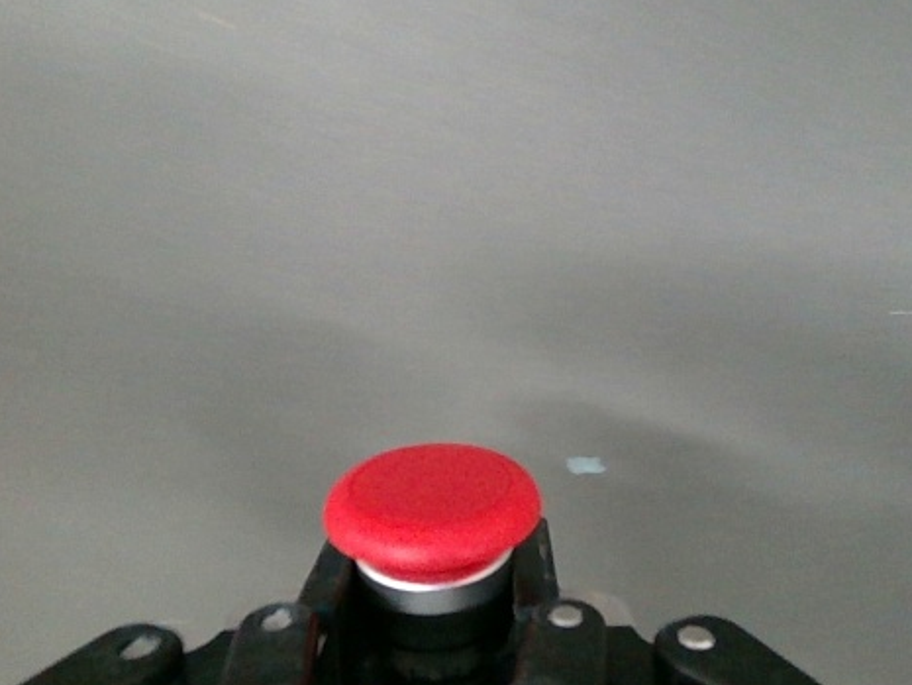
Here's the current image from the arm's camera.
Quick check: the red button at (430, 513) wider than 2.8 in?

No

What is the depth value of the red button at (430, 513)? Round it.

The camera is 5 in from the red button at (430, 513).

